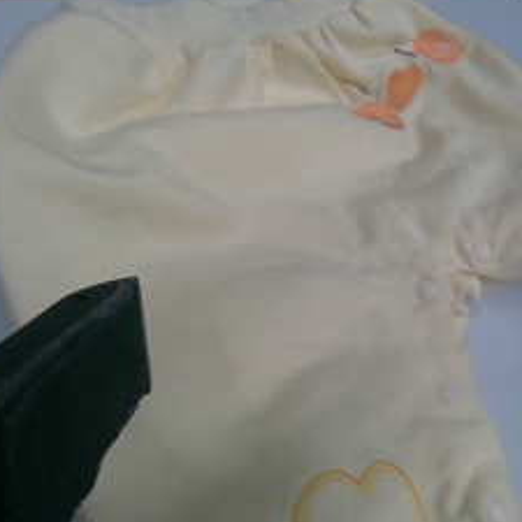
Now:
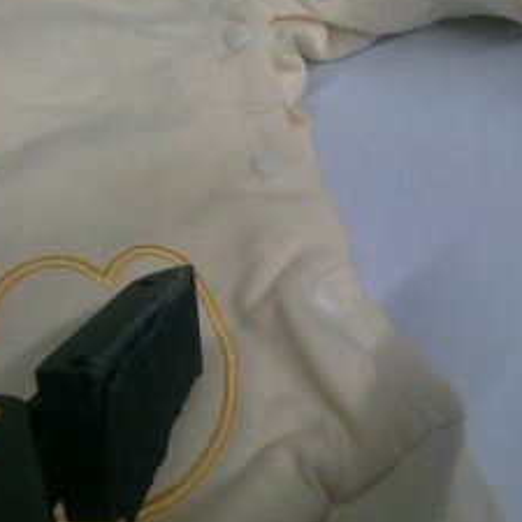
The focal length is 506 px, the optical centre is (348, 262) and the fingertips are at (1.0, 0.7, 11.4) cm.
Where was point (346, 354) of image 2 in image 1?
out of view
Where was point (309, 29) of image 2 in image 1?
[471, 281]
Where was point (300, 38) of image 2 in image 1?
[468, 291]
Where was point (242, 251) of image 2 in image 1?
[438, 467]
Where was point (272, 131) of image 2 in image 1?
[451, 367]
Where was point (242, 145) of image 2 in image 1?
[431, 377]
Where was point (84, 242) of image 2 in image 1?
[345, 458]
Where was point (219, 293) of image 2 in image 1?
[426, 501]
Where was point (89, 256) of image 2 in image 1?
[349, 469]
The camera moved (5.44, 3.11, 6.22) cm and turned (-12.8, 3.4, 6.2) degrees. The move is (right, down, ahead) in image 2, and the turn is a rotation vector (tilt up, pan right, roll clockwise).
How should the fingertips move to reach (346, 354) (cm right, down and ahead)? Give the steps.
Match in image 1: out of view, so can't triangulate
Depth by eye ≈ 10.6 cm
Right of the camera = (x − centre x) × depth ÷ focal length = (346 − 348) × 10.6 ÷ 506 = 0.0 cm
Down from the camera = (y − centre y) × depth ÷ focal length = (354 − 262) × 10.6 ÷ 506 = 1.9 cm
From the fingertips = (right, down, depth) − fingertips = (0.0, 1.9, 10.6) − (1.0, 0.7, 11.4) = (-1.0, 1.2, -0.8) cm
Between the fingers? yes
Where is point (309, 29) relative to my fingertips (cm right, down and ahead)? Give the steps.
Match in image 1: (471, 281)
Lens distortion: small
Corrected for the turn = (471, 281) rotated by (12.8, -3.4, -6.2) degrees = (437, 156)
Parallax in x = 437 − 309 = 128 px
Pixels from centre = 437 − 348 = 89 px
Depth = (focal length × move right − pixels from centre × move ahead) ÷ parallax = (506 × 5.44 − 89 × 6.22) ÷ 128 = (2752.64 − 553.58) ÷ 128 = 2199.06 ÷ 128 = 17.2 cm
Right of the camera = (x − centre x) × depth ÷ focal length = (309 − 348) × 17.2 ÷ 506 = -1.3 cm
Down from the camera = (y − centre y) × depth ÷ focal length = (29 − 262) × 17.2 ÷ 506 = -7.9 cm
From the fingertips = (right, down, depth) − fingertips = (-1.3, -7.9, 17.2) − (1.0, 0.7, 11.4) = (-2.3, -8.6, 5.8) cm
Between the fingers? no
